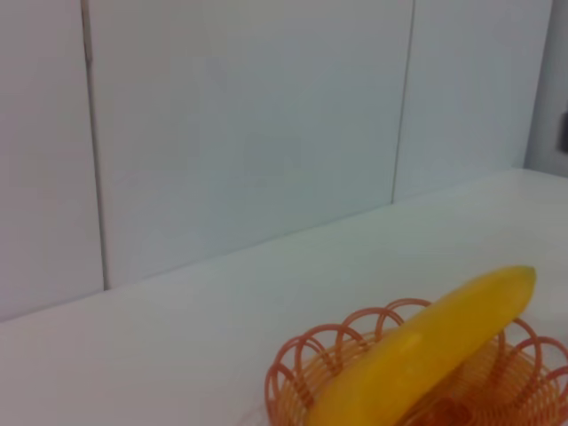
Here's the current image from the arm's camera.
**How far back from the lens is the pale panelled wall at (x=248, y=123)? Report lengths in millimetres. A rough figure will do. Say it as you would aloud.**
four hundred ninety-five millimetres

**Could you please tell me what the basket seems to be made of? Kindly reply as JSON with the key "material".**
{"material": "woven wicker or plastic strands"}

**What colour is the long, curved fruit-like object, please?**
Yellow

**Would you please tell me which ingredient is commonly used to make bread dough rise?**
Yeast

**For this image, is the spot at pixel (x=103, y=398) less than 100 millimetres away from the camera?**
no

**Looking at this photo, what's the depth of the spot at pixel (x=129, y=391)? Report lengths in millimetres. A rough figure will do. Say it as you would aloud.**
three hundred twenty-eight millimetres

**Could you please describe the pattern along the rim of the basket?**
The rim is decorated with a row of overlapping open loops.

